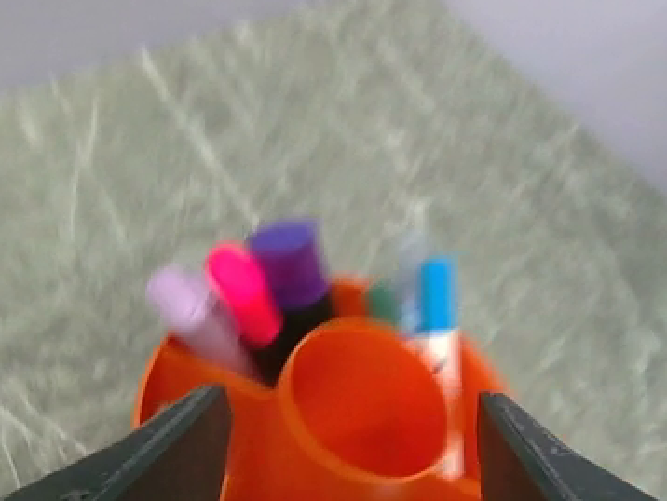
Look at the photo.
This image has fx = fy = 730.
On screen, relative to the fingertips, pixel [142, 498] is lower.
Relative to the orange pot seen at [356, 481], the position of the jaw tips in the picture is higher.
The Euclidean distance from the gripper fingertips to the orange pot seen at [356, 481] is 8.1cm.
